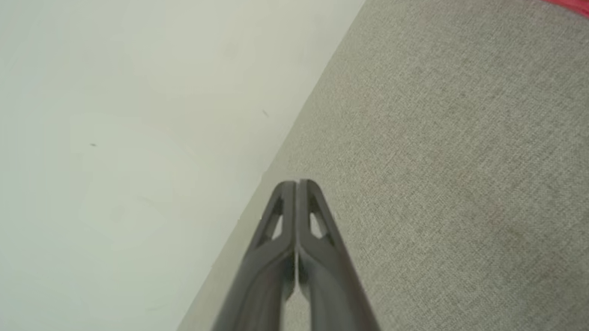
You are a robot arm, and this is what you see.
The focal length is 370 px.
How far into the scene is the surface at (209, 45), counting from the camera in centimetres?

Approx. 59.5 centimetres.

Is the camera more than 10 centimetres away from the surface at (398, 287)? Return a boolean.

True

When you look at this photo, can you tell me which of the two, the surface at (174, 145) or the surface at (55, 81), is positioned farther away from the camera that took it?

The surface at (174, 145).

